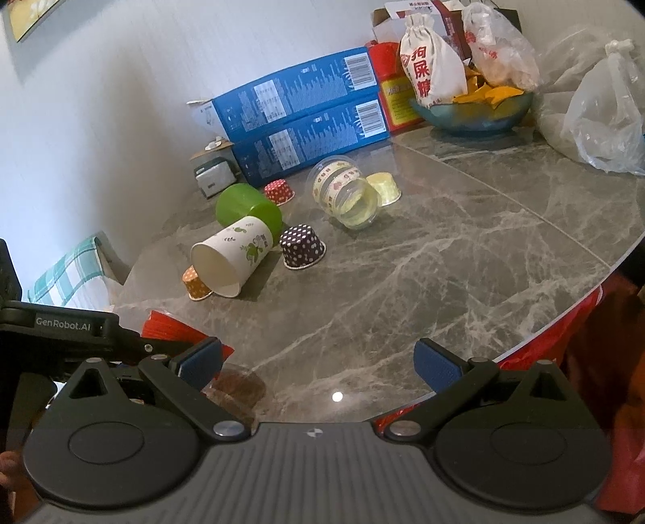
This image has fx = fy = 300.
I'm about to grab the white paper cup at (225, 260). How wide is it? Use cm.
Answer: 5.8
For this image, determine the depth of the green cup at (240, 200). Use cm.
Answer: 37.3
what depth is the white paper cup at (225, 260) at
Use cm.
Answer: 29.0
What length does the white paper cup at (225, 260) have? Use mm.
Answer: 95
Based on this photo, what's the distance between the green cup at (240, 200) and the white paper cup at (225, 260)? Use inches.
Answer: 4.6
